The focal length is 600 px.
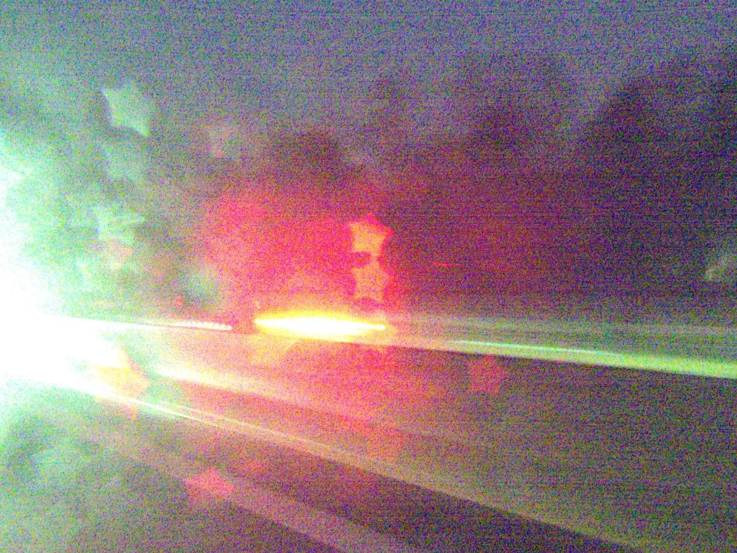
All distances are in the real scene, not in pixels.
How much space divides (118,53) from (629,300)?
94.2 ft

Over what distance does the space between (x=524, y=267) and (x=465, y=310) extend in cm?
479

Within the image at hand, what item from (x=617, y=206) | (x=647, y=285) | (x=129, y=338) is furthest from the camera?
(x=617, y=206)

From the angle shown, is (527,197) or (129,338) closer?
(129,338)

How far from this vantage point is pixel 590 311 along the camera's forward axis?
2820 centimetres

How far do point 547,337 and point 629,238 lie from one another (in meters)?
7.05

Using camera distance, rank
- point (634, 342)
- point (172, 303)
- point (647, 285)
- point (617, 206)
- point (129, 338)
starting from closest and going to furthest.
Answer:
point (129, 338)
point (634, 342)
point (647, 285)
point (617, 206)
point (172, 303)

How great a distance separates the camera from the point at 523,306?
1214 inches

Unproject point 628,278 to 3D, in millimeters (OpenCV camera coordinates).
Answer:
(13389, 85, 30161)

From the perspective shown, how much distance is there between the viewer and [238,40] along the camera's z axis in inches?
42.7

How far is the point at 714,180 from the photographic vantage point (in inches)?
1351

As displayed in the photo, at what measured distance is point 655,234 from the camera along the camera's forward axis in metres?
34.8

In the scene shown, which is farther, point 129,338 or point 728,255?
point 728,255

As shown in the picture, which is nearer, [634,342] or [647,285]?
[634,342]

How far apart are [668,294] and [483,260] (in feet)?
36.6

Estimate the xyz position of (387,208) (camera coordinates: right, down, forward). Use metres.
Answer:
(1.93, -6.17, 56.36)

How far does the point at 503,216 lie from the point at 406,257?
1035 cm

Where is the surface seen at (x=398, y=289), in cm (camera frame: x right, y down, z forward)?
(208, 84, 4036)

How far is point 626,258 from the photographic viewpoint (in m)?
30.9

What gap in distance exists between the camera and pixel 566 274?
3250 centimetres

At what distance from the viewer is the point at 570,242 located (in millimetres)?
32696

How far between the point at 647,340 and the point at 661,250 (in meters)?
5.83

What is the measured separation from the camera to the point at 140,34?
1.19 metres
